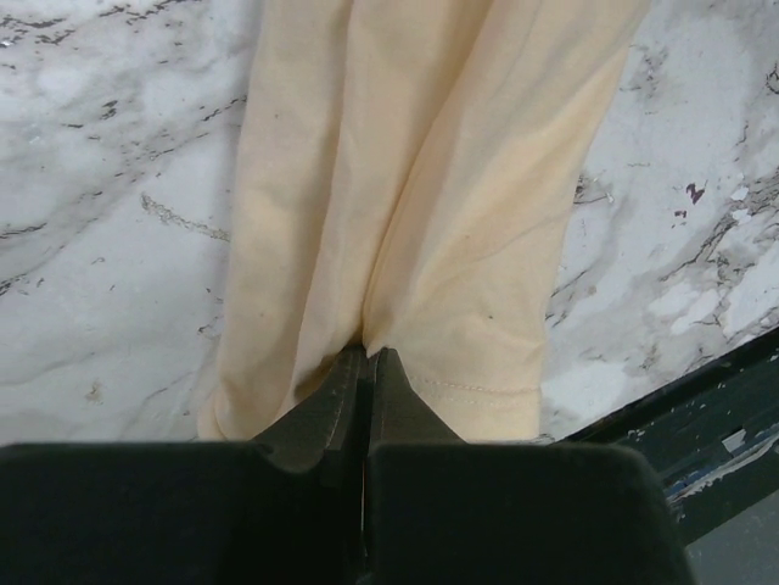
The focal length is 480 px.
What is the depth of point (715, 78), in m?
0.16
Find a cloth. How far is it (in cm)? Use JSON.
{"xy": [418, 134], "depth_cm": 12.3}
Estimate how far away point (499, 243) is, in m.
0.14
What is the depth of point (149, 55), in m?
0.10
